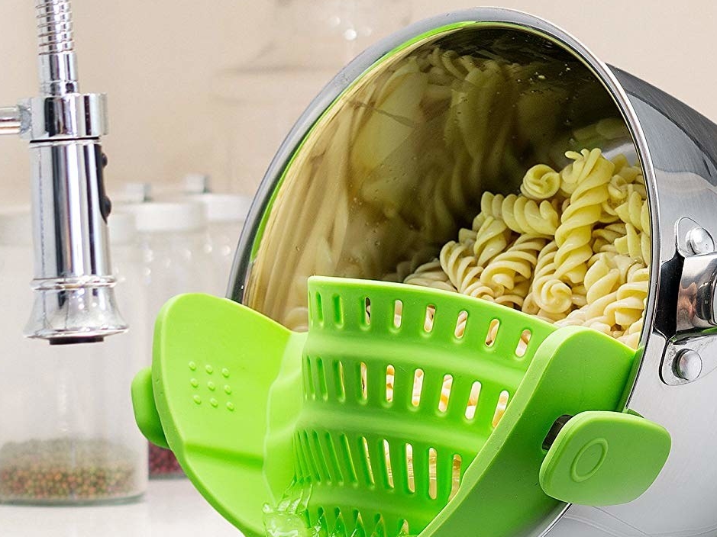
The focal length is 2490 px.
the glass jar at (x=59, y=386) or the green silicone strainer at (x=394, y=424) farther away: the glass jar
